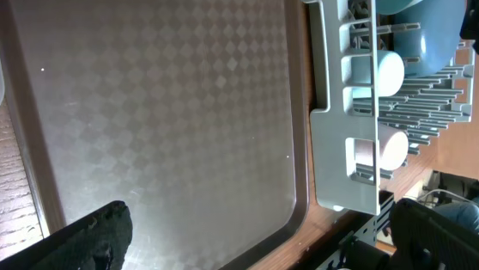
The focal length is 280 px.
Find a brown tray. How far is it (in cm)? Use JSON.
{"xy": [150, 51], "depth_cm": 25.1}
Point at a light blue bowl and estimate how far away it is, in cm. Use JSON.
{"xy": [429, 42], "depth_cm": 45.2}
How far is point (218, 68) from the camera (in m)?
0.301
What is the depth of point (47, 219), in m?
0.212
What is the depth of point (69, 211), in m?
0.221
